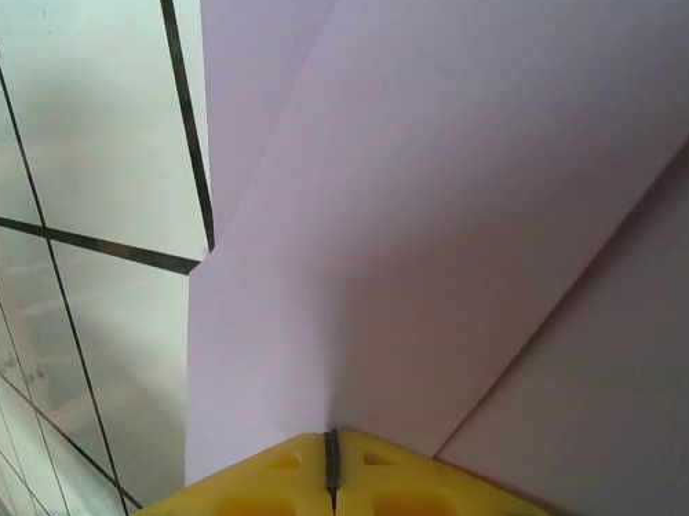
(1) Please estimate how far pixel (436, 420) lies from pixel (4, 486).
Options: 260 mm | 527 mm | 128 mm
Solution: 527 mm
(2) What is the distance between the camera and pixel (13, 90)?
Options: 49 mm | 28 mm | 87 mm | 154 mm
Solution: 154 mm
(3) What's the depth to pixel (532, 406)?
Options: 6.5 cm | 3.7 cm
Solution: 6.5 cm
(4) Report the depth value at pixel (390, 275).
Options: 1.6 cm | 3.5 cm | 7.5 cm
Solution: 7.5 cm
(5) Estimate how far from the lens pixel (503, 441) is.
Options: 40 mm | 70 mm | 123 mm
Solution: 70 mm
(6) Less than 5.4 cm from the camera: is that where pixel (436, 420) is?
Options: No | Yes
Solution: No
